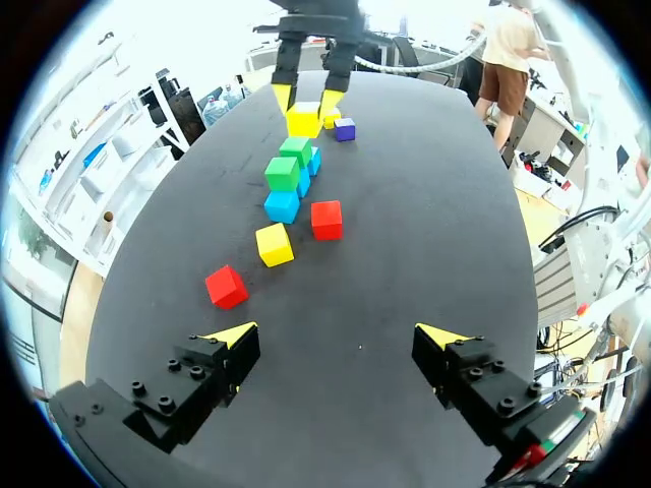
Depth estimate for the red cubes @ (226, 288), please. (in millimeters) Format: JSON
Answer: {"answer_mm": 186}
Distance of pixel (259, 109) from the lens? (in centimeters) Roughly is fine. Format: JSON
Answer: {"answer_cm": 43}
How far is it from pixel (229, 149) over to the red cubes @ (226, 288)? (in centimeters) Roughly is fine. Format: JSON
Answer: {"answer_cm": 30}
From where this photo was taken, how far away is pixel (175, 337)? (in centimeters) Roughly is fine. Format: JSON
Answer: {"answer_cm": 19}
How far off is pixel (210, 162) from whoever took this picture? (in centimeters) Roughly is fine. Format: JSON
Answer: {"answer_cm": 34}
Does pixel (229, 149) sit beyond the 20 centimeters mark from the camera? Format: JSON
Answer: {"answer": true}
